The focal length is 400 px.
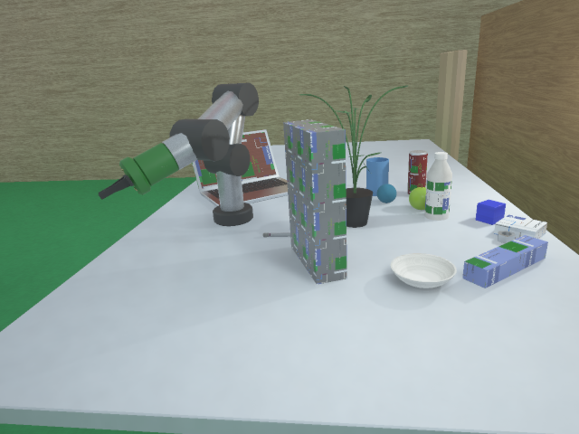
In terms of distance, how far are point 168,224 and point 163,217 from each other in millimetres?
73

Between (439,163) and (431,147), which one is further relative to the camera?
(431,147)

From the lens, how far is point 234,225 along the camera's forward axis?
1.064 m

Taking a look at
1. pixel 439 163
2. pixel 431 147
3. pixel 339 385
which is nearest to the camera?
pixel 339 385

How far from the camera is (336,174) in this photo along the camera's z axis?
27.01 inches

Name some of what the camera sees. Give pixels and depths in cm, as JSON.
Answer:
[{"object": "can", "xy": [417, 169], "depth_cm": 117.5}, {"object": "bowl", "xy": [423, 269], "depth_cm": 76.4}, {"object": "mug", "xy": [376, 173], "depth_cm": 121.2}, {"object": "box", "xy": [317, 197], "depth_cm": 69.0}]

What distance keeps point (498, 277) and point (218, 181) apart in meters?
0.689

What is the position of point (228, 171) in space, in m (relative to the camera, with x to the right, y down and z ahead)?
(-0.157, -0.117, 1.019)

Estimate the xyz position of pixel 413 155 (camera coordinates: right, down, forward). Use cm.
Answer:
(36.5, -17.9, 116.8)

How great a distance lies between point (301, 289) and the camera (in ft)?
2.404

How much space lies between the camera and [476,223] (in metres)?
0.980

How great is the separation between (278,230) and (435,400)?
610 millimetres

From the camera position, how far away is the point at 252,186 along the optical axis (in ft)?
4.529

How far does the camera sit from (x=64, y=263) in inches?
97.83

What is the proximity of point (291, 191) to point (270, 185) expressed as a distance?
0.554 meters

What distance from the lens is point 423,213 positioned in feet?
3.500

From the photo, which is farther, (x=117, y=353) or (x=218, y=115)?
(x=218, y=115)

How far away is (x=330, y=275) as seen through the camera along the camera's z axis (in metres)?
0.748
